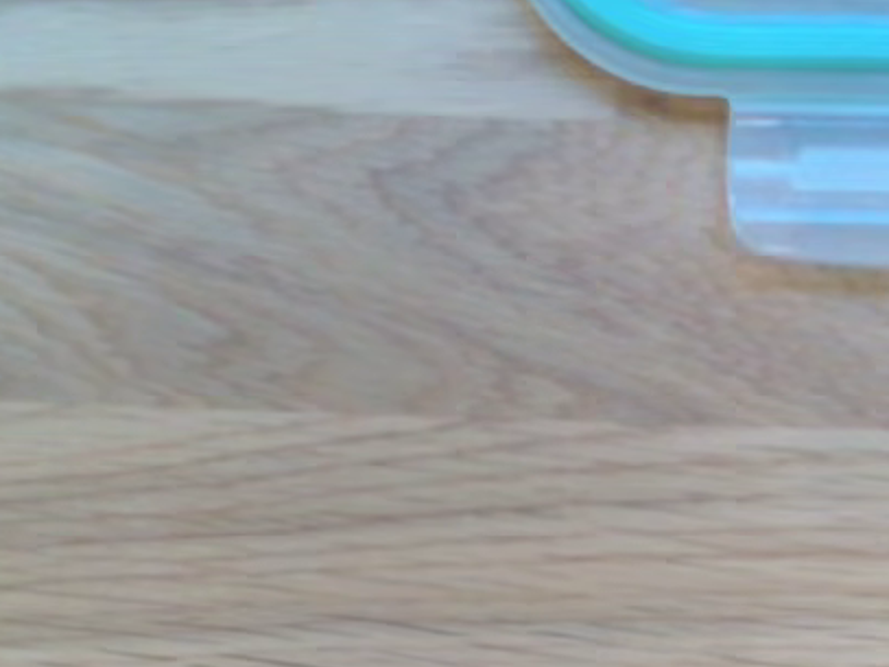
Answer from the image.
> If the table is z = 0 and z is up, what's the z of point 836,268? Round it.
about 0 cm
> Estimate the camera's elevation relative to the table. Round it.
about 22 cm
